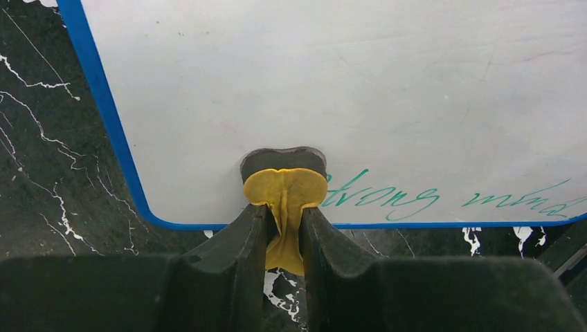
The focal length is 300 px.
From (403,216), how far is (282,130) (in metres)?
0.090

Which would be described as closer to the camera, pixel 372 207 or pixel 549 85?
pixel 549 85

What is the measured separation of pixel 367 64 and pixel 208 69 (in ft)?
0.178

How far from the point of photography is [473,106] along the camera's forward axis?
11.8cm

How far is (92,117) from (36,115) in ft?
0.092

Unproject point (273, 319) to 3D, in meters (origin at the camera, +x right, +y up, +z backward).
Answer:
(-0.009, -0.090, -0.179)

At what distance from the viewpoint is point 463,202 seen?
0.160m

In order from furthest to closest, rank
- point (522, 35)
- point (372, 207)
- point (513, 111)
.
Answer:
1. point (372, 207)
2. point (513, 111)
3. point (522, 35)

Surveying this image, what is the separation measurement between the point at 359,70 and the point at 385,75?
0.010 m

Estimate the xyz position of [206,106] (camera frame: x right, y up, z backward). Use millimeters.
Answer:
(-30, 23, -111)

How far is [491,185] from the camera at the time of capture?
5.95 inches

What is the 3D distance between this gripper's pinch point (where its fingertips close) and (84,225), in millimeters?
111

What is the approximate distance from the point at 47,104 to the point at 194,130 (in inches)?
4.24

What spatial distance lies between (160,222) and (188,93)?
8.2cm

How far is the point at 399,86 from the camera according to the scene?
0.109m

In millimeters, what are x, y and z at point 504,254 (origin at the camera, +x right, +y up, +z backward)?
(156, -62, -213)

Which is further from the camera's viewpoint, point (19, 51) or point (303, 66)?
point (19, 51)

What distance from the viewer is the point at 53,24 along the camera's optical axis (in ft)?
0.545

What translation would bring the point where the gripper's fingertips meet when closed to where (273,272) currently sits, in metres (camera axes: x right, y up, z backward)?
(-0.006, -0.045, -0.031)

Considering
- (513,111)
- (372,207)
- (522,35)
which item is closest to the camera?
(522,35)

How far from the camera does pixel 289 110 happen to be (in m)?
0.114

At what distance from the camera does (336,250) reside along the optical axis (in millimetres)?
83

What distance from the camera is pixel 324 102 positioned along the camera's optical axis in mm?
112

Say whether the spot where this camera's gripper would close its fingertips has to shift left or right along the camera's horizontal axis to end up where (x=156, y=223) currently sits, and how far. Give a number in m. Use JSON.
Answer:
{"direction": "left", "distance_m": 0.068}

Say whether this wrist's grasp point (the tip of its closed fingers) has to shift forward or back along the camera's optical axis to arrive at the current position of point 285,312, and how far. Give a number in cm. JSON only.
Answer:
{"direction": "forward", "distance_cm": 3.1}

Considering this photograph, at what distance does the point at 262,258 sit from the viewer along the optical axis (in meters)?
0.111

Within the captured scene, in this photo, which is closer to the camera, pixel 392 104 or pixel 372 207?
pixel 392 104
